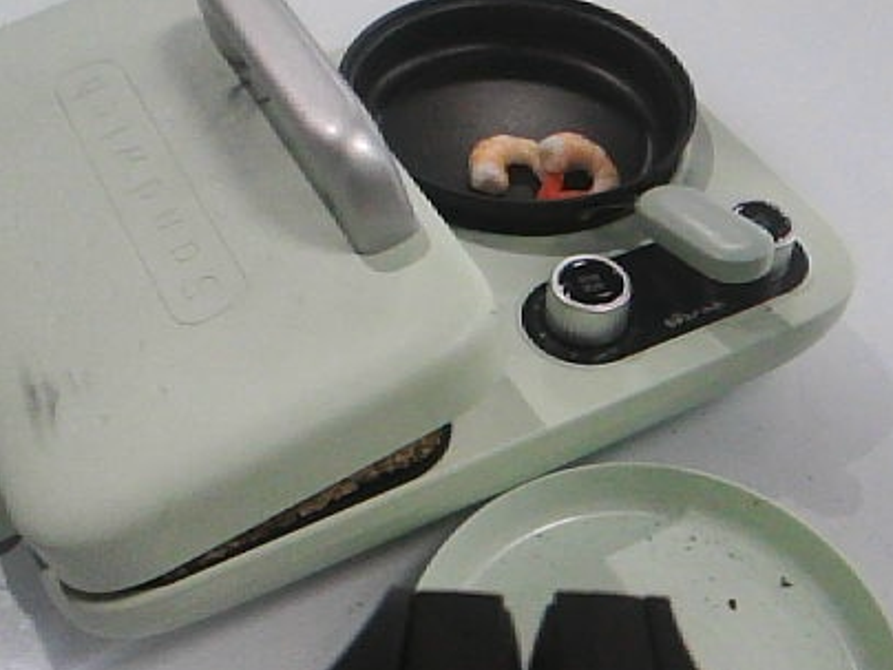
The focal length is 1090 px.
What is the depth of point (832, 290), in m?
0.463
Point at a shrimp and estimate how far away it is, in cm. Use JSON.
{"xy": [496, 153], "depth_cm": 50.0}
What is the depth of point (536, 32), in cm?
55.2
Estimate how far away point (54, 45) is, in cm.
42.5
